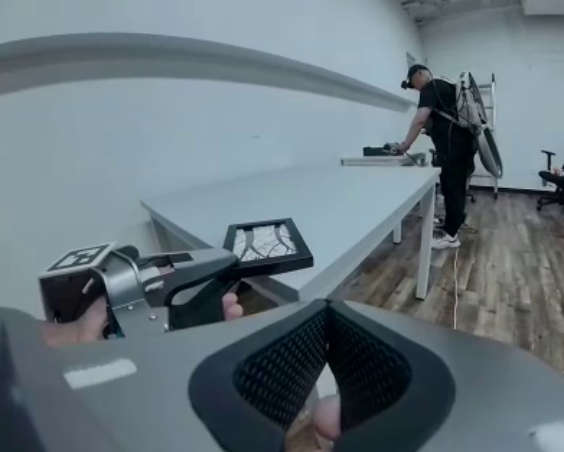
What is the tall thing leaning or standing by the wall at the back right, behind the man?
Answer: It looks like a ladder.
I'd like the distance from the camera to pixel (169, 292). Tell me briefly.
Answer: The estimated depth of pixel (169, 292) from the camera is 18.1 cm.
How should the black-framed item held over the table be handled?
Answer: Grip it gently by its black frame and keep it level so that it doesn't slip or get scratched.
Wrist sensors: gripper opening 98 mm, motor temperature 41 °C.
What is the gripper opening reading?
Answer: The gripper opening reads 98 mm.
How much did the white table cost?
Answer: Can't tell from a photo.
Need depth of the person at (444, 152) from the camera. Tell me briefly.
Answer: In camera coordinates, the person at (444, 152) has a depth of 120.8 cm.
